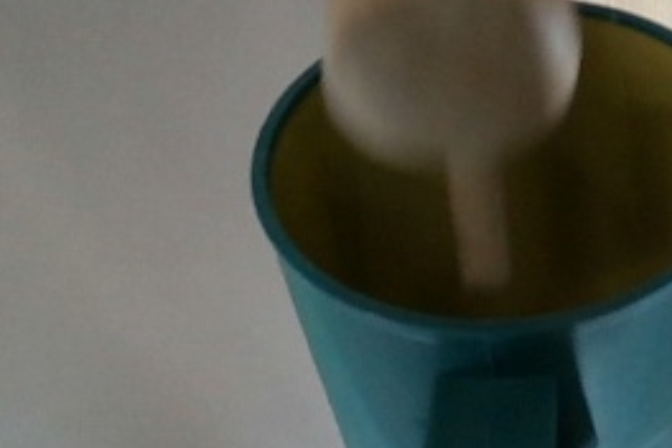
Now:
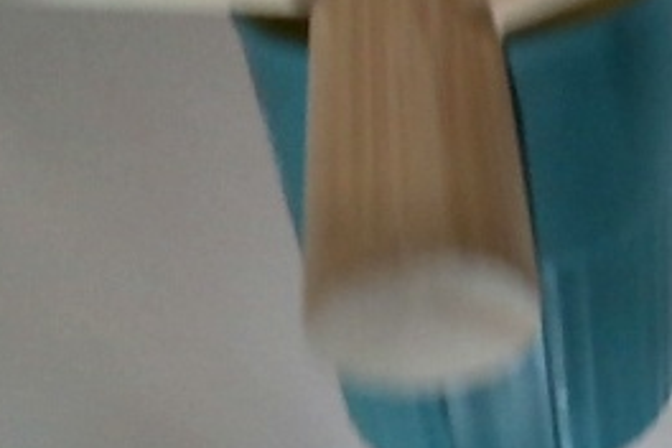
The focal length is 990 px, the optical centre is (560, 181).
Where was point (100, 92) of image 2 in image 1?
[106, 30]
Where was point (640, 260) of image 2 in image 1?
moved
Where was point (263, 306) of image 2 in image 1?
[265, 265]
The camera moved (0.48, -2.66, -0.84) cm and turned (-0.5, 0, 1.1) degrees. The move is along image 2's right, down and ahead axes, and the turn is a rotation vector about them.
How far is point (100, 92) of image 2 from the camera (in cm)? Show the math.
Same point in image 1: (106, 30)
Lens distortion: small
With the camera's turn undone = (106, 30) rotated by (0.5, 0, -1.1) degrees = (102, 30)
Shift in y = 30 − 92 = -62 px
Pixels from centre = 30 − 181 = -151 px
Depth = (focal length × move down − pixels from centre × move ahead) ÷ shift = (990 × (-2.66) − (-151) × (-0.84)) ÷ (-62) = (-2633.4 − 126.84) ÷ (-62) = -2760.24 ÷ (-62) = 44.5 cm
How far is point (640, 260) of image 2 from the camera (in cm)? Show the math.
Same point in image 1: it moved, so can't triangulate
Estimated depth ≈ 14.2 cm
